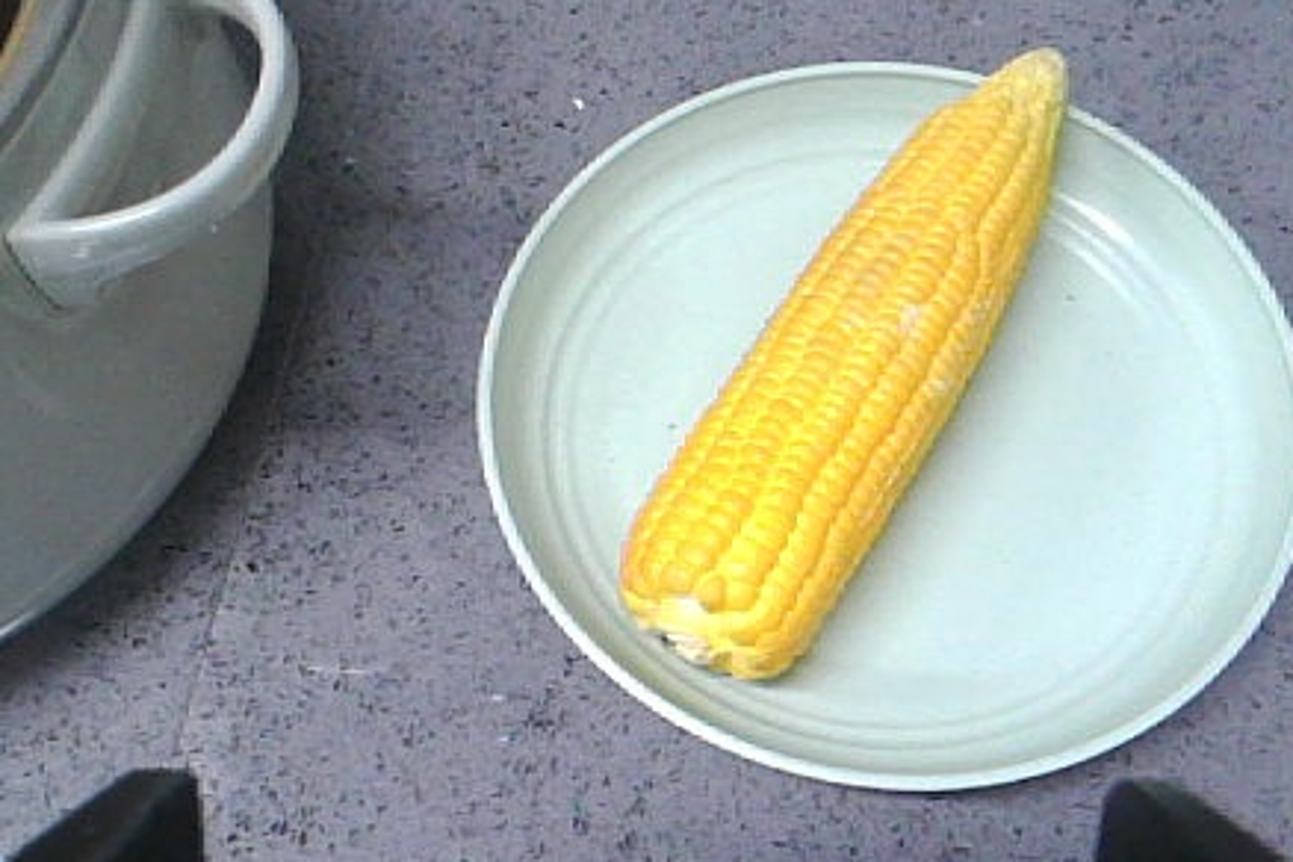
> How far from the camera would you say the corn cob at (x=763, y=518) is?
(A) 30.9 centimetres
(B) 16.8 centimetres
(A) 30.9 centimetres
> How wide must the gripper open to fit around the corn cob at (x=763, y=518)?
(A) 4.5 centimetres
(B) 2.3 centimetres
(A) 4.5 centimetres
